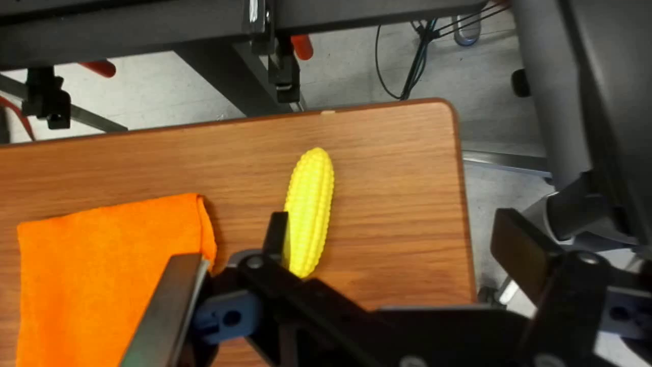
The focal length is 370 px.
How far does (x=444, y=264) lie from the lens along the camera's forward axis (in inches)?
10.64

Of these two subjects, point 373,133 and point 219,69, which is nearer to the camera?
point 373,133

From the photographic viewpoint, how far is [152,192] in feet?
0.992

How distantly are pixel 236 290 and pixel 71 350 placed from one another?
10.09 inches

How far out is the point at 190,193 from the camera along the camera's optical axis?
0.287m

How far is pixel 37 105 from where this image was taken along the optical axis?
379 mm

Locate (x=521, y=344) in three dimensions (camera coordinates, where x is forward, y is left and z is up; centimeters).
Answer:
(7.9, -4.1, -3.4)

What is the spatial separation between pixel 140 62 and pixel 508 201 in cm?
118.5

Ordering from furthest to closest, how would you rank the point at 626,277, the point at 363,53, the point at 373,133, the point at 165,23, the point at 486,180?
the point at 363,53 → the point at 486,180 → the point at 165,23 → the point at 373,133 → the point at 626,277

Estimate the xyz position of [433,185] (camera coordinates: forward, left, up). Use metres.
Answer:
(0.277, -0.078, 0.000)

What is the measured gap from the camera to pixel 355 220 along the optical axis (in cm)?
28.1

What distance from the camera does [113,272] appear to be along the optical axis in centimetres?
28.8

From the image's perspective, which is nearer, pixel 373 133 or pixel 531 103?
pixel 373 133

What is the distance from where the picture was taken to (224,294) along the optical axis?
10.9cm

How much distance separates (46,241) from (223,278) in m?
0.260

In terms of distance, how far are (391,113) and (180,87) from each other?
106.1 cm

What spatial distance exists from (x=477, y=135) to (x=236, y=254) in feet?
2.943

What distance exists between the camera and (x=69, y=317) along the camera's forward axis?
286 mm

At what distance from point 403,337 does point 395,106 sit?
9.16 inches

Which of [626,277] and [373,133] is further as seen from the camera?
[373,133]

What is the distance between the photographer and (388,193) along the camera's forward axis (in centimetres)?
28.0

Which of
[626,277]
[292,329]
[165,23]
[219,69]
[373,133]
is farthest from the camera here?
[219,69]

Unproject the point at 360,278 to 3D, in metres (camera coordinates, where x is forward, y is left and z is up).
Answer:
(0.277, -0.024, -0.069)
